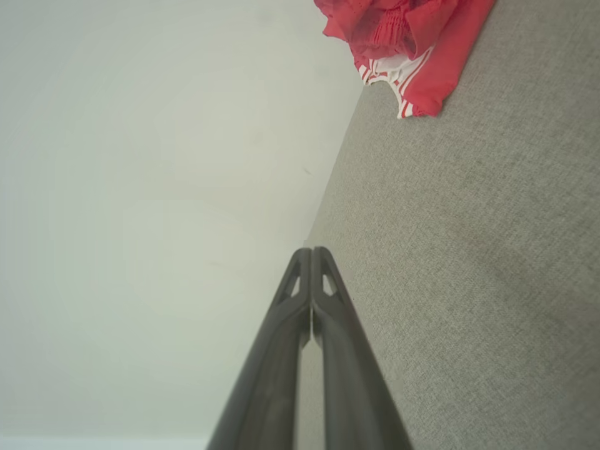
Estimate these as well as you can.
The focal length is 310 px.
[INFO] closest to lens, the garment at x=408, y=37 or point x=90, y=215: The garment at x=408, y=37
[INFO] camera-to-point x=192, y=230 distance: 24.1 inches
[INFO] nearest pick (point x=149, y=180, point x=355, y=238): Point x=355, y=238
